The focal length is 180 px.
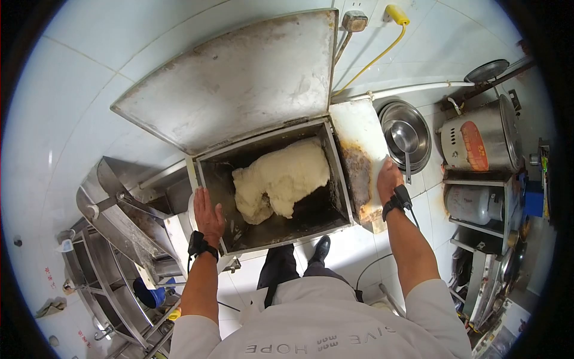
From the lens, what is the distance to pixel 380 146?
1.563ft

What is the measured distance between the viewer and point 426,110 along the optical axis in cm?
115.8

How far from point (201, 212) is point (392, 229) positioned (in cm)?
50.9

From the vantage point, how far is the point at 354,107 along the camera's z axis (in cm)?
47.6

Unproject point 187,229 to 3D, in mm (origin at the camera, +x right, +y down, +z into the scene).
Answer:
(-318, 155, 554)

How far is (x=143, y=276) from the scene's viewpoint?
0.558m

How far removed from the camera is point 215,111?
0.364 meters

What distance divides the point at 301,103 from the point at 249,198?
0.391m

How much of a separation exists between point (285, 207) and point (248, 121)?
0.334m

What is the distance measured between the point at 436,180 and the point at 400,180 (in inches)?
51.30

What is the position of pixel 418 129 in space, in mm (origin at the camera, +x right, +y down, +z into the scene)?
(699, -277, 716)

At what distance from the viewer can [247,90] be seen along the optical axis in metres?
0.328

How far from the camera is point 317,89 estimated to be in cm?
37.4

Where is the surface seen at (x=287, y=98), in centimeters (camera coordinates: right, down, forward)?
(1.4, -19.5, 38.9)

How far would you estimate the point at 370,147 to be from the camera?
47.9 centimetres

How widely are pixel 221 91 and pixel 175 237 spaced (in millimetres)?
479

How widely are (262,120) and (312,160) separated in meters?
0.218

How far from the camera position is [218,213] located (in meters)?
0.505
